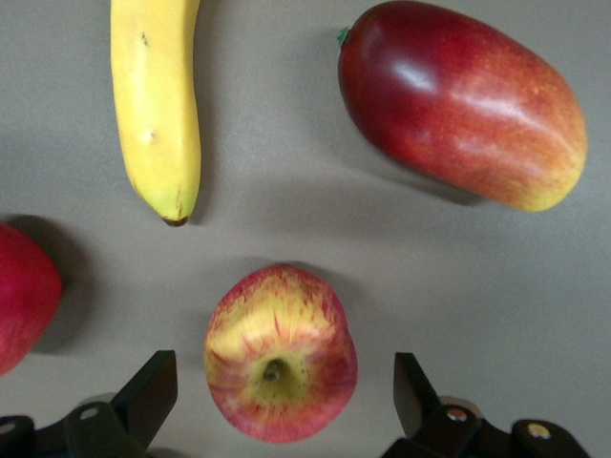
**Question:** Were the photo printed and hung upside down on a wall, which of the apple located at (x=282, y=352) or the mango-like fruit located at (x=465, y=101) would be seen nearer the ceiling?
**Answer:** the apple

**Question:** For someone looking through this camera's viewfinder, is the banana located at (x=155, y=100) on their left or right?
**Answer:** left

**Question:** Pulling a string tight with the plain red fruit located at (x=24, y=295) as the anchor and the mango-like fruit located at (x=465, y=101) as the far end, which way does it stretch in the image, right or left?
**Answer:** right

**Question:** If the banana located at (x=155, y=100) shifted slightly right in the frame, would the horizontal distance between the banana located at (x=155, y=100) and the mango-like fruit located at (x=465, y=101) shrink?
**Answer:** yes

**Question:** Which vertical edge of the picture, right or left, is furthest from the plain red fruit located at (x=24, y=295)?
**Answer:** right

